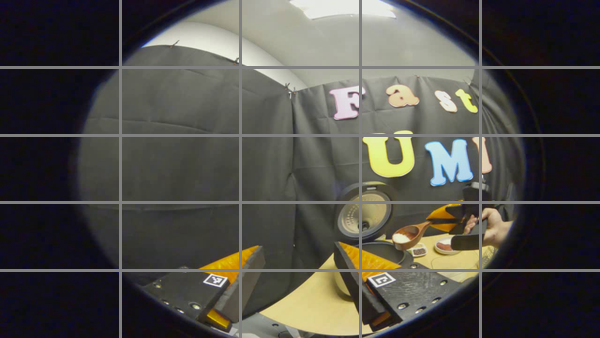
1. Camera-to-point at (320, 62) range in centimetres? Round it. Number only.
209
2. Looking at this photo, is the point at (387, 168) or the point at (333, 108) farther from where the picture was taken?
point at (333, 108)
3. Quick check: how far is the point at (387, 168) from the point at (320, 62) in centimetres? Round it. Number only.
263
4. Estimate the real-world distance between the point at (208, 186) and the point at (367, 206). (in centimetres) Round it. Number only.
69
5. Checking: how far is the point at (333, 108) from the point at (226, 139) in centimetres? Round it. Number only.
85
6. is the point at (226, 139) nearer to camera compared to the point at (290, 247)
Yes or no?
yes
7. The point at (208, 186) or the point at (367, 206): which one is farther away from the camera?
point at (208, 186)
